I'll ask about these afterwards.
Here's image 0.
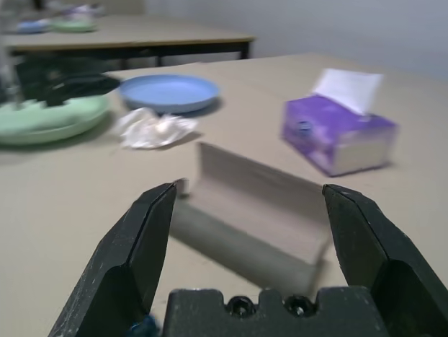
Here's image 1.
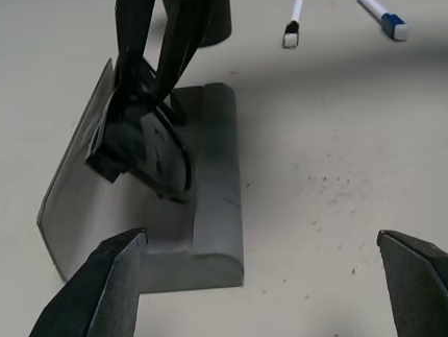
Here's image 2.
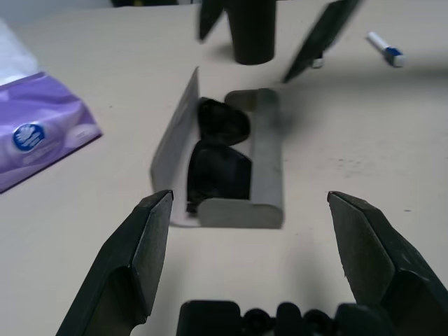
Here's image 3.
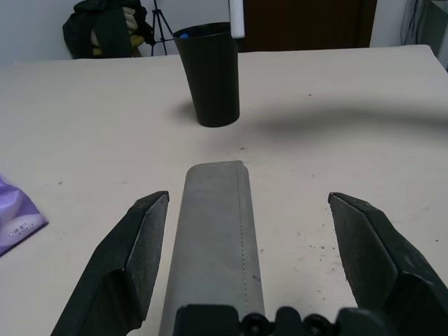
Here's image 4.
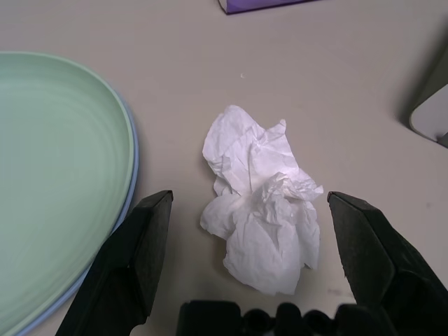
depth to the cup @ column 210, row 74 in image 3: 32.9 cm
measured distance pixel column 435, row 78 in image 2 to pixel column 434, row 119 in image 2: 8.2 cm
